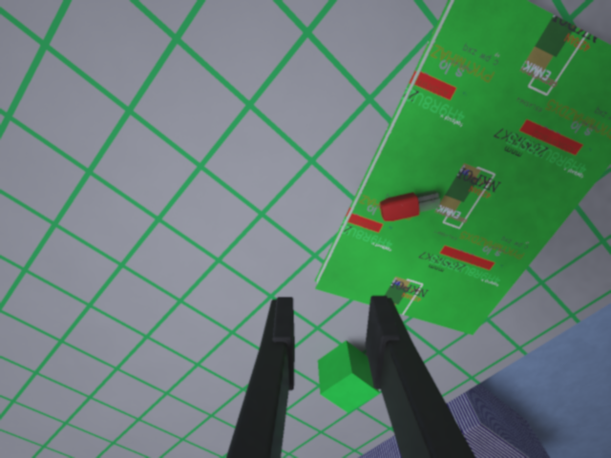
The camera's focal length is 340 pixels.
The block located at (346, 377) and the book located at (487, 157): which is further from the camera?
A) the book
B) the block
B
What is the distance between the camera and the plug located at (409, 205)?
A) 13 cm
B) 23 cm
B
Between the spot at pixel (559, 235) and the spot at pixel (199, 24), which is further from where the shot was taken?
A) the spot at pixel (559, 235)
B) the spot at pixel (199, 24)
A
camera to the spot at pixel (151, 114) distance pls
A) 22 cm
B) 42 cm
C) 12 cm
A
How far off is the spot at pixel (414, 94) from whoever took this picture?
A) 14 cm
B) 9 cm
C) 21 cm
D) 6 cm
C
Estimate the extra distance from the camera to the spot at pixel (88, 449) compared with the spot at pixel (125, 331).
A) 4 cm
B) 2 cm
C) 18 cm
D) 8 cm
D
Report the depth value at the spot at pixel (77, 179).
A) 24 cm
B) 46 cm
A
